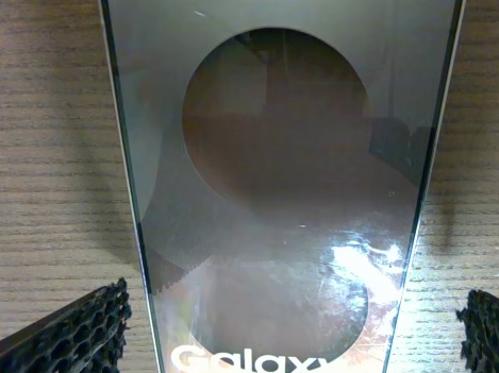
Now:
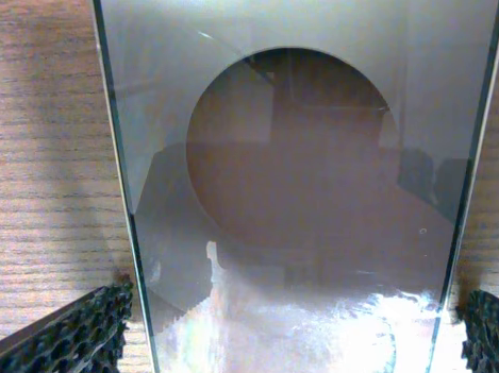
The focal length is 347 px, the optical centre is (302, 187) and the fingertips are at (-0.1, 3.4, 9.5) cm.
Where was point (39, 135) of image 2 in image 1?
[44, 104]
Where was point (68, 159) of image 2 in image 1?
[71, 127]
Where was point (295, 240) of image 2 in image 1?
[280, 203]
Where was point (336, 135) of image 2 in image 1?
[318, 107]
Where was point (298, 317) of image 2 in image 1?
[281, 272]
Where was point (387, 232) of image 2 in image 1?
[361, 196]
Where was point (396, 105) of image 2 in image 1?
[369, 81]
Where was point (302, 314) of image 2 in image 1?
[285, 269]
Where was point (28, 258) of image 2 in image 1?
[33, 219]
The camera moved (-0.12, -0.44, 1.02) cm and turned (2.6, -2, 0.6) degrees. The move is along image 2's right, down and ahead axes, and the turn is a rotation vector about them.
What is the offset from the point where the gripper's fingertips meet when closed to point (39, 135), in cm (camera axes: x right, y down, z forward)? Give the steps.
Match in image 1: (44, 104)
Lens distortion: small
Corrected for the turn = (44, 104) rotated by (-2.6, 2, -0.6) degrees = (64, 125)
Parallax in x = 64 - 39 = 25 px
Pixels from centre = 64 - 302 = -238 px
Depth = (focal length * move right - pixels from centre * move ahead) / parallax = (347 * (-0.12) - (-238) * 1.02) / 25 = (-41.64 - (-242.76)) / 25 = 201.12 / 25 = 8.0 cm
Right of the camera = (x - centre x) * depth / focal length = (39 - 302) * 8.0 / 347 = -6.1 cm
Down from the camera = (y - centre y) * depth / focal length = (135 - 187) * 8.0 / 347 = -1.2 cm
Offset = (right, down, depth) - fingertips = (-6.1, -1.2, 8.0) - (-0.1, 3.4, 9.5) = (-6.0, -4.6, -1.5) cm
Would closing now pinch that exact spot? no
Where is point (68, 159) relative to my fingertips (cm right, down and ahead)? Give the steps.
Match in image 1: (71, 127)
Lens distortion: small
Corrected for the turn = (71, 127) rotated by (-2.6, 2, -0.6) degrees = (89, 147)
Parallax in x = 89 - 68 = 21 px
Pixels from centre = 89 - 302 = -213 px
Depth = (focal length * move right - pixels from centre * move ahead) / parallax = (347 * (-0.12) - (-213) * 1.02) / 21 = (-41.64 - (-217.26)) / 21 = 175.62 / 21 = 8.4 cm
Right of the camera = (x - centre x) * depth / focal length = (68 - 302) * 8.4 / 347 = -5.7 cm
Down from the camera = (y - centre y) * depth / focal length = (159 - 187) * 8.4 / 347 = -0.7 cm
Offset = (right, down, depth) - fingertips = (-5.7, -0.7, 8.4) - (-0.1, 3.4, 9.5) = (-5.6, -4.1, -1.1) cm
Would closing now pinch that exact spot? no
